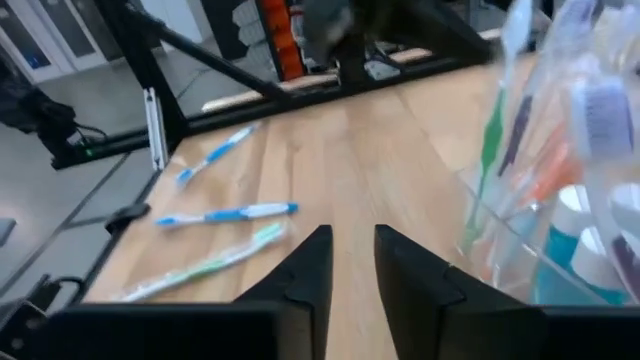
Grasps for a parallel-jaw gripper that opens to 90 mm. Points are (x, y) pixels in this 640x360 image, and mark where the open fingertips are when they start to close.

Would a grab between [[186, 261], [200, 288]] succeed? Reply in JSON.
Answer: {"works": true}

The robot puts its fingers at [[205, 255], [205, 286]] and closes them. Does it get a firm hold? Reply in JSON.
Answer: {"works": true}

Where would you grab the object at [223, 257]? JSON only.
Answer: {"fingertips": [[208, 254], [209, 283]]}

